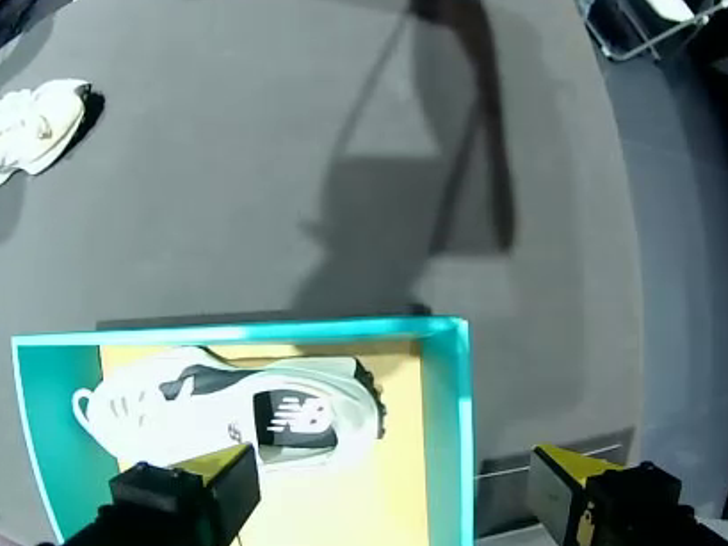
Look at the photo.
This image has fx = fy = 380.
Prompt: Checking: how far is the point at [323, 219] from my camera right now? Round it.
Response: Somewhere near 37 cm.

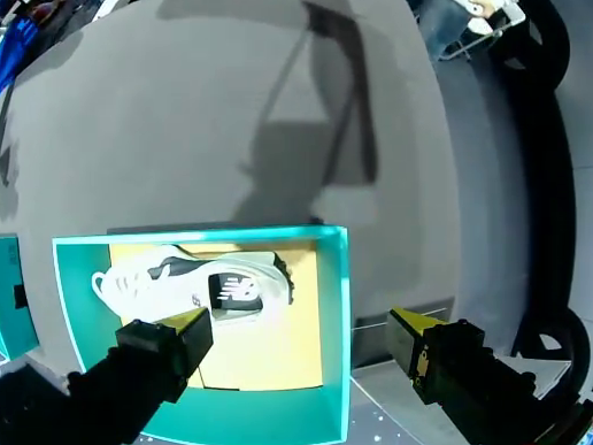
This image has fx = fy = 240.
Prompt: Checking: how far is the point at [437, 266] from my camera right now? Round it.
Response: Somewhere near 39 cm.

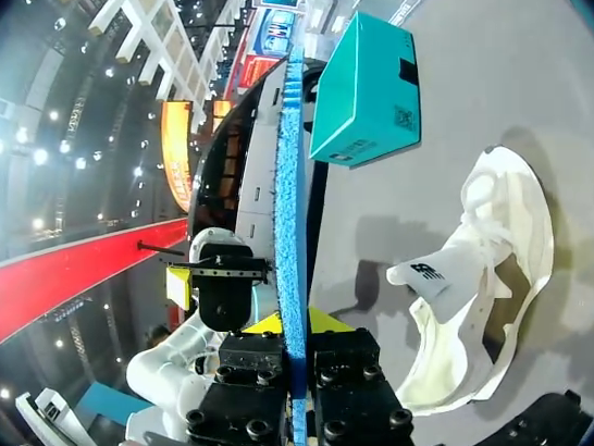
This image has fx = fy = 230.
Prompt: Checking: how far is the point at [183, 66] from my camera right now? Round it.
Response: Somewhere near 536 cm.

